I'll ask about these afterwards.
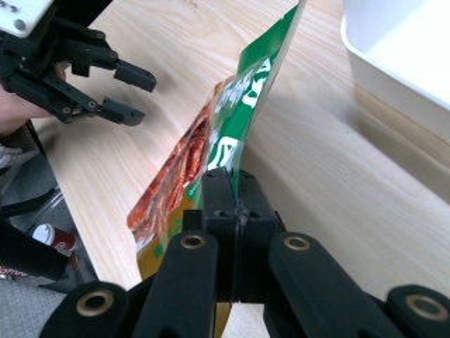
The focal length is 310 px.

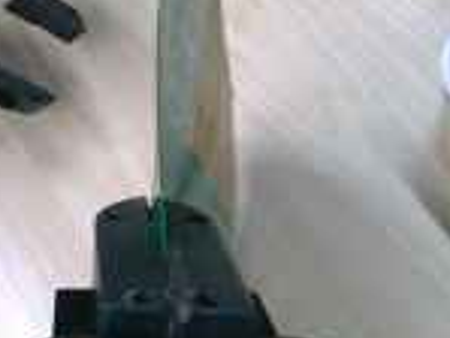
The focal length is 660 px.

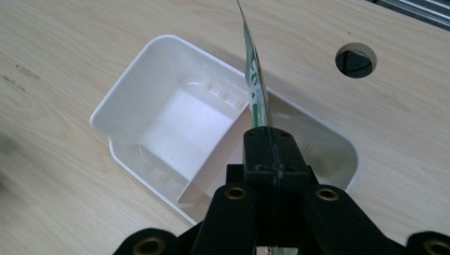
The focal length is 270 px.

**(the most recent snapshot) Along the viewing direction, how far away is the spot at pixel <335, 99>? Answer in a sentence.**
I'd say 0.323 m.

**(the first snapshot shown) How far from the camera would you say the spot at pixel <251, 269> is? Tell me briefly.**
0.082 m from the camera.

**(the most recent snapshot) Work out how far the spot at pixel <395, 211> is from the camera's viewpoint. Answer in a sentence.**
Its depth is about 0.280 m.

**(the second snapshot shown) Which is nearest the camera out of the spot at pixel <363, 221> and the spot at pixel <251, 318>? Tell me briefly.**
The spot at pixel <251, 318>, I think.

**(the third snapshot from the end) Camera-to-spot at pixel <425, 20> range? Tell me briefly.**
Roughly 0.243 m.

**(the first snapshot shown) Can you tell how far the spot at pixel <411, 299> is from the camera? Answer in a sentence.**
The depth is 0.058 m.

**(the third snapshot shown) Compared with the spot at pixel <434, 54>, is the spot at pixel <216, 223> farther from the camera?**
No

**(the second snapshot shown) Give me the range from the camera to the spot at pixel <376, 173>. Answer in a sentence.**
The spot at pixel <376, 173> sits about 0.326 m away.

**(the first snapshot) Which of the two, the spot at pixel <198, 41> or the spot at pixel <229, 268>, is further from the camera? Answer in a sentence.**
My answer is the spot at pixel <198, 41>.

